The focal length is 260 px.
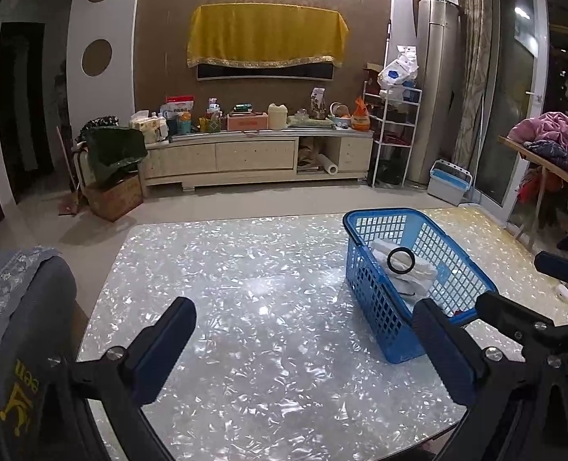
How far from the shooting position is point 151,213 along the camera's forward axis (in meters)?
1.486

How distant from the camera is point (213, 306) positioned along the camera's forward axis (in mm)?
423

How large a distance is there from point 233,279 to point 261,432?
0.955ft

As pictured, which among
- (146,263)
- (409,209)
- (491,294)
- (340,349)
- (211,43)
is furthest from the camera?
(211,43)

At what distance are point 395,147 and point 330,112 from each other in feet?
2.037

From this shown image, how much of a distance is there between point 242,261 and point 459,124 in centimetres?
215.7

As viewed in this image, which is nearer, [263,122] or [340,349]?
[340,349]

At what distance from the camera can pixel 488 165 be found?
1.707m

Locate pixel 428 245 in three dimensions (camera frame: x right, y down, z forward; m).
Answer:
(0.273, 0.029, 0.430)

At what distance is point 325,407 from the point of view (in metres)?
0.280

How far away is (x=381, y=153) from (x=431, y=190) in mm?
526

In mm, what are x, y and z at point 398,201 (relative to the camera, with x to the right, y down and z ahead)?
(832, -208, 1733)

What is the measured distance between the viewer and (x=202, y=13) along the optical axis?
124.5cm

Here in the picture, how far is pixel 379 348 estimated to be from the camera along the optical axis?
0.355m

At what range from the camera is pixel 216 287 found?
0.463 m

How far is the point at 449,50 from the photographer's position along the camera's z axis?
132.3 cm

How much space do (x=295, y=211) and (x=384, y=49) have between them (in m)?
1.578

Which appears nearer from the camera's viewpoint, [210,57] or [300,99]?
[210,57]

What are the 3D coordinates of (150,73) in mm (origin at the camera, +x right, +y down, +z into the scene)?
(-1044, -1178, 1491)

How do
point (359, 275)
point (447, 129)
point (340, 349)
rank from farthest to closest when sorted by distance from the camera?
point (447, 129) → point (359, 275) → point (340, 349)

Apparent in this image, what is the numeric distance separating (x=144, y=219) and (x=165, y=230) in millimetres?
1007

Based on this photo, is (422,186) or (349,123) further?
(422,186)

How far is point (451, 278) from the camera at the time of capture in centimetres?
36.9
